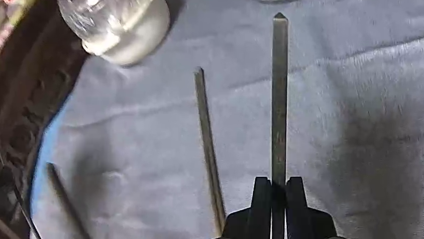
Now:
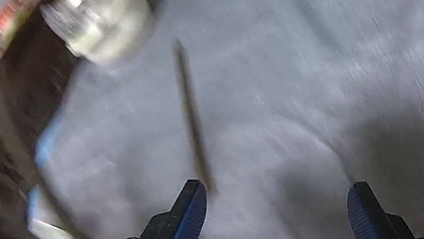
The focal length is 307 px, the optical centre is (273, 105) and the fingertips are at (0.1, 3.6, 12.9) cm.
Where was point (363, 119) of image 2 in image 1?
[367, 205]
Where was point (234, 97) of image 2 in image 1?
[252, 148]
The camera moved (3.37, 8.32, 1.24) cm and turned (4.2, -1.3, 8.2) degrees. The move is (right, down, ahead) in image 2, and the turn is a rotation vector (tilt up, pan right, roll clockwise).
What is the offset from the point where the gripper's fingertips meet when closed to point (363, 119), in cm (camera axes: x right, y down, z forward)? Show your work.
Match in image 1: (367, 205)
Lens distortion: large, but it mostly cancels out here
Without the rotation = (367, 205) rotated by (-4.2, 1.3, -8.2) degrees = (393, 216)
Disparity in y = 216 - 119 = 97 px
Pixels from centre = 216 - 105 = 111 px
Depth = (focal length · move down - pixels from centre · move ahead) / disparity = (307 · 8.32 - 111 · 1.24) / 97 = (2554.24 - 137.64) / 97 = 2416.6 / 97 = 24.9 cm
Right of the camera = (x - centre x) · depth / focal length = (363 - 273) · 24.9 / 307 = 7.3 cm
Down from the camera = (y - centre y) · depth / focal length = (119 - 105) · 24.9 / 307 = 1.1 cm
Offset = (right, down, depth) - fingertips = (7.3, 1.1, 24.9) - (0.1, 3.6, 12.9) = (7.2, -2.5, 12.0) cm
Between the fingers? no
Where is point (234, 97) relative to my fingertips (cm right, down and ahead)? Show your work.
Match in image 1: (252, 148)
Lens distortion: small
Without the rotation = (252, 148) rotated by (-4.2, 1.3, -8.2) degrees = (267, 173)
Disparity in y = 173 - 97 = 76 px
Pixels from centre = 173 - 105 = 68 px
Depth = (focal length · move down - pixels from centre · move ahead) / disparity = (307 · 8.32 - 68 · 1.24) / 76 = (2554.24 - 84.32) / 76 = 2469.92 / 76 = 32.5 cm
Right of the camera = (x - centre x) · depth / focal length = (234 - 273) · 32.5 / 307 = -4.1 cm
Down from the camera = (y - centre y) · depth / focal length = (97 - 105) · 32.5 / 307 = -0.8 cm
Offset = (right, down, depth) - fingertips = (-4.1, -0.8, 32.5) - (0.1, 3.6, 12.9) = (-4.2, -4.4, 19.6) cm
Between the fingers? no
